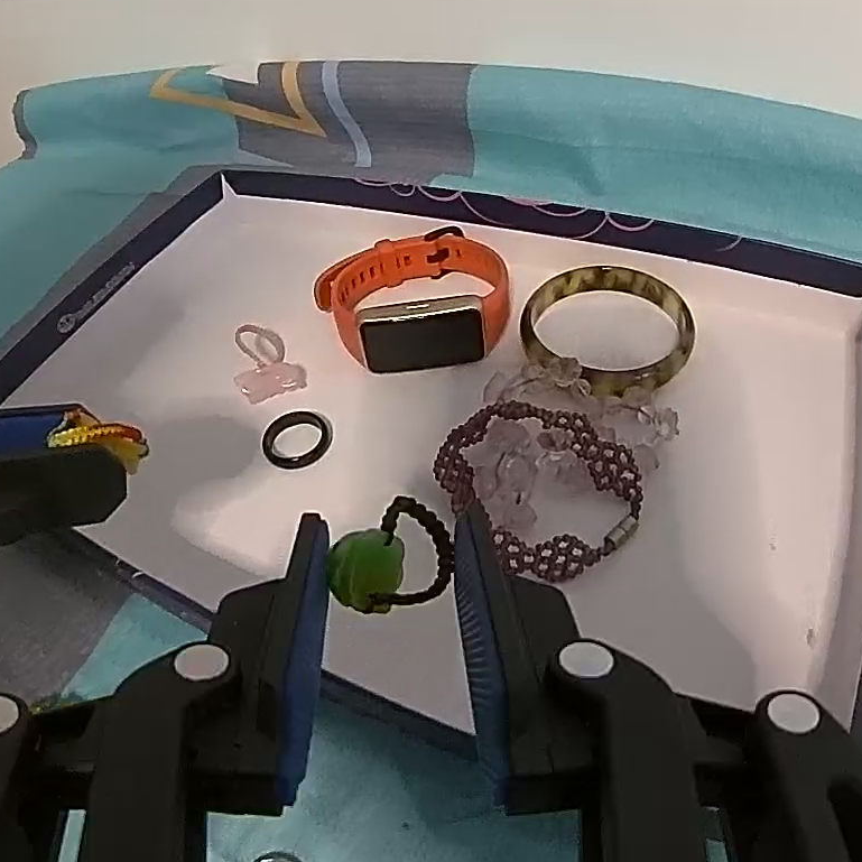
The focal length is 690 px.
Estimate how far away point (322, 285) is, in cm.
26.0
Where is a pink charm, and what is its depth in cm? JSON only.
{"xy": [268, 374], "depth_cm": 25.0}
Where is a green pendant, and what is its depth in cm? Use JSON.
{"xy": [368, 557], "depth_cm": 12.0}
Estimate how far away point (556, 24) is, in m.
0.303
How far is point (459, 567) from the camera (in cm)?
11.4
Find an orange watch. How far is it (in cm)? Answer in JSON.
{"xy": [448, 330], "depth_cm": 22.8}
